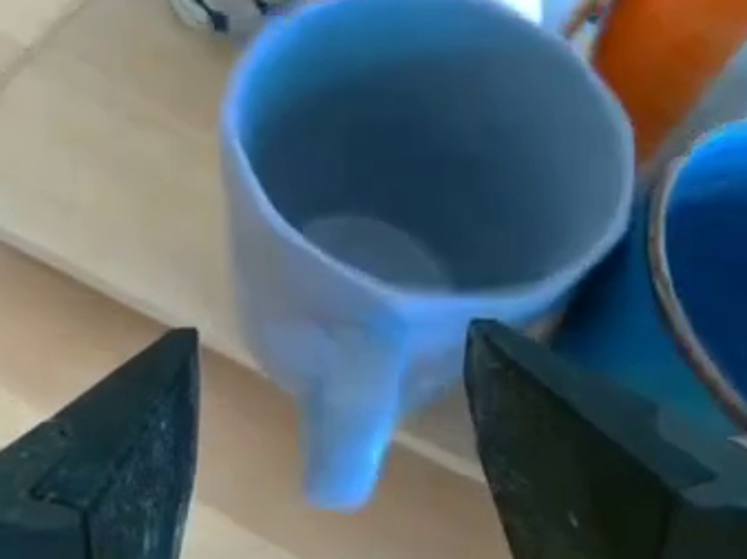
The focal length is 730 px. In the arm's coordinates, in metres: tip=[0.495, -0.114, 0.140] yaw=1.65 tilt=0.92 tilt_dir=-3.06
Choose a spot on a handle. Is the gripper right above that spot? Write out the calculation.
Handle: pixel (348, 425)
Spot straight below the gripper: (318, 435)
Error right in the image: about 0.006 m
Error up in the image: about 0.002 m
Image right, in the arm's axes = (cos(yaw), sin(yaw)) = (cos(1.65), sin(1.65)) = (-0.079, 0.997)
Image up, in the arm's axes = (-sin(yaw), cos(yaw)) = (-0.997, -0.079)
Move = error right * image right + error up * image up = 0.006 * (-0.079, 0.997) + 0.002 * (-0.997, -0.079) = (-0.002, 0.006) m
Target = tip + move = (0.495, -0.114) + (-0.002, 0.006) = (0.493, -0.108) m
Length of the move = sqrt((-0.002)^2 + 0.006^2) = 0.006 m
Lined up (within 0.02 m)? 0.006 < 0.02, so yes
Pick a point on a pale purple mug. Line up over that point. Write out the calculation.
Pale purple mug: pixel (432, 171)
Spot straight below the gripper: (318, 435)
Error right in the image: about 0.035 m
Error up in the image: about 0.078 m
Image right, in the arm's axes = (cos(yaw), sin(yaw)) = (cos(1.65), sin(1.65)) = (-0.079, 0.997)
Image up, in the arm's axes = (-sin(yaw), cos(yaw)) = (-0.997, -0.079)
Move = error right * image right + error up * image up = 0.035 * (-0.079, 0.997) + 0.078 * (-0.997, -0.079) = (-0.081, 0.029) m
Target = tip + move = (0.495, -0.114) + (-0.081, 0.029) = (0.414, -0.085) m
Length of the move = sqrt((-0.081)^2 + 0.029^2) = 0.086 m
Lined up to begin with (within 0.02 m)? 0.086 >= 0.02, so no
